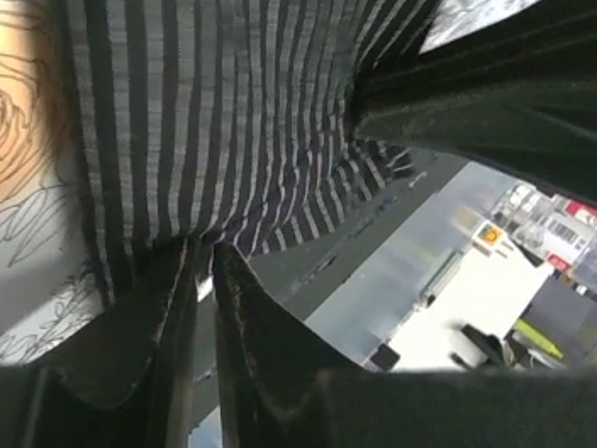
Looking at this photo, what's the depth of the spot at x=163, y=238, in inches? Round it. 5
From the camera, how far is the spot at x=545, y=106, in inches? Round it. 6
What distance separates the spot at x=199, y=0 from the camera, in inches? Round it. 4
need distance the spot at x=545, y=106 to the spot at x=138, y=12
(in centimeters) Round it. 10
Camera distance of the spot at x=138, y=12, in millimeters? 93
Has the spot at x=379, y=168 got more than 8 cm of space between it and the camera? Yes
